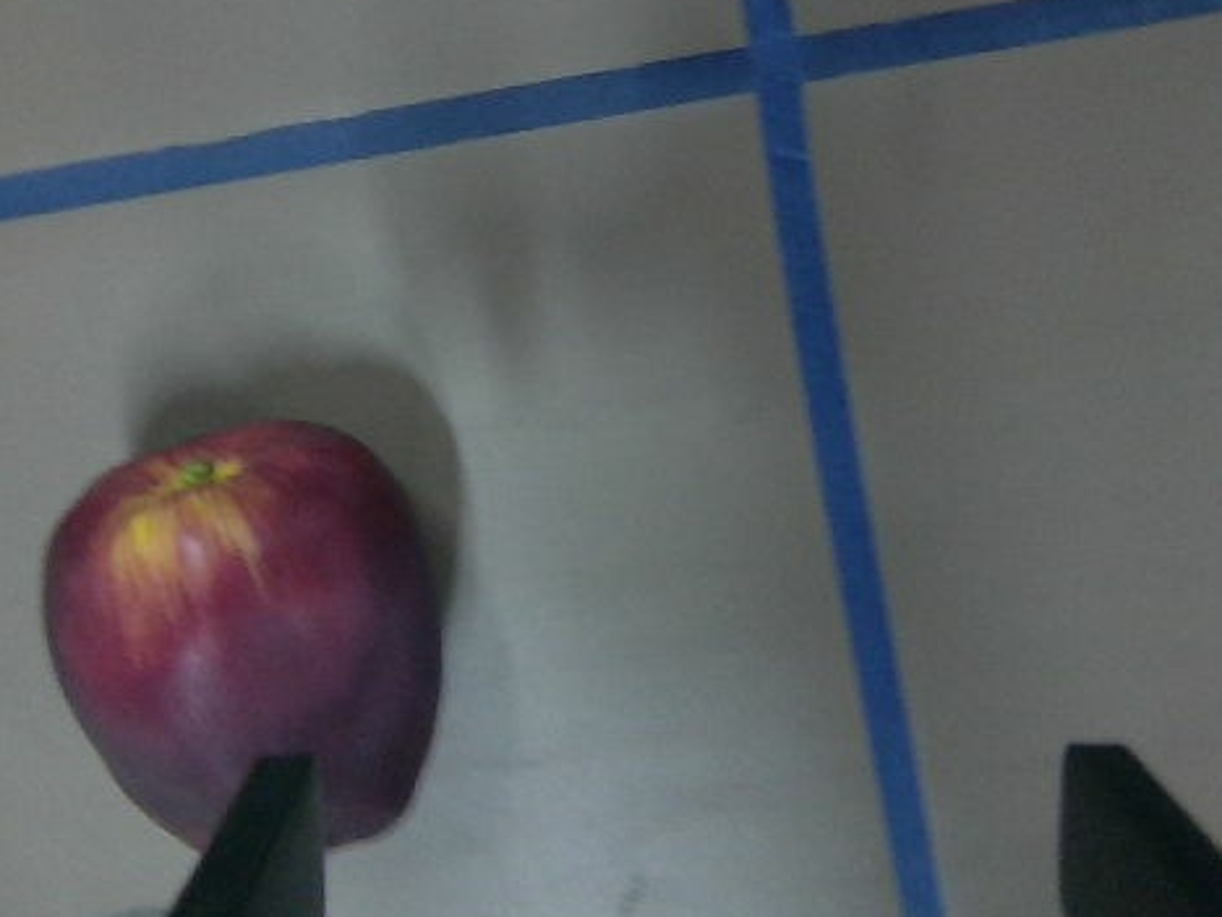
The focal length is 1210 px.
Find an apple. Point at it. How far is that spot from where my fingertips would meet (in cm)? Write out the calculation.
Where the fingertips would meet: pixel (683, 776), depth ≈ 16.0 cm
Apple: pixel (236, 583), depth ≈ 22.4 cm
Forward = object depth − fingertip depth = 22.4 − 16.0 = 6.4 cm
Right of the fingertips ≈ -7.8 cm
Down from the fingertips ≈ -1.3 cm
Distance = √(forward² + right² + down²) = √(6.4² + (-7.8)² + (-1.3)²) = 10.2 cm
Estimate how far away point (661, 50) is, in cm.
25.9
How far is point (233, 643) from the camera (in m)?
0.22
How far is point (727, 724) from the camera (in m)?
0.28
